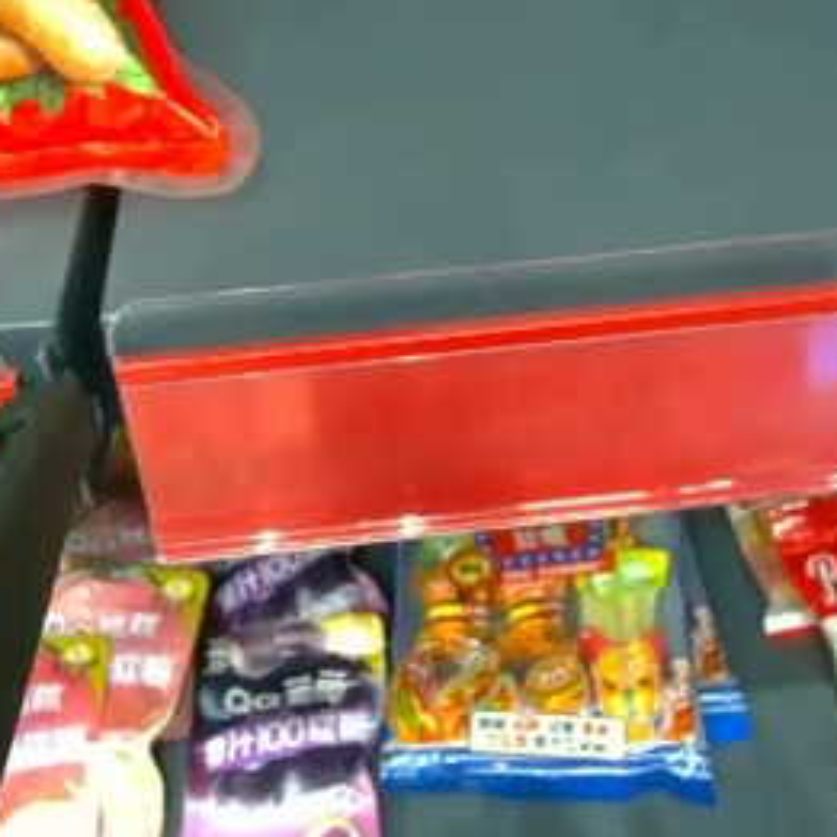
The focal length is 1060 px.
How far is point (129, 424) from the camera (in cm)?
17.5
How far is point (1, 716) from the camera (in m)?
0.098
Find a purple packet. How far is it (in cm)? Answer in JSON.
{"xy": [277, 812], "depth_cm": 48.7}
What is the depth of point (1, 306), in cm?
17.1
